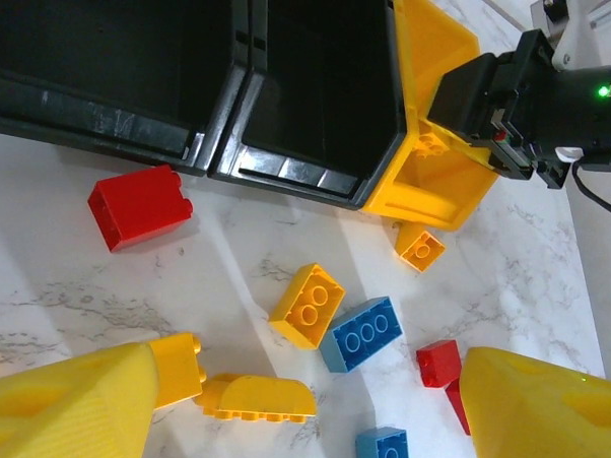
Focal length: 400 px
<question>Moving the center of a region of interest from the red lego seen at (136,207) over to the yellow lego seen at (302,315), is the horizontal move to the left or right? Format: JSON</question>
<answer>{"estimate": "right"}</answer>
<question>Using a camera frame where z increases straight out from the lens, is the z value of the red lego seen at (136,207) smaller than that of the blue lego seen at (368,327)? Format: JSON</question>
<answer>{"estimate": "yes"}</answer>
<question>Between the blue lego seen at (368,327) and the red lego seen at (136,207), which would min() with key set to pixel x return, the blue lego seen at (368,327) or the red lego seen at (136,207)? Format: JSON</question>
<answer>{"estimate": "the red lego"}</answer>
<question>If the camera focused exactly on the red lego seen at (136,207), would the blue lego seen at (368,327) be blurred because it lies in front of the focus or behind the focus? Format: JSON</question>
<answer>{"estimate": "behind the focus"}</answer>
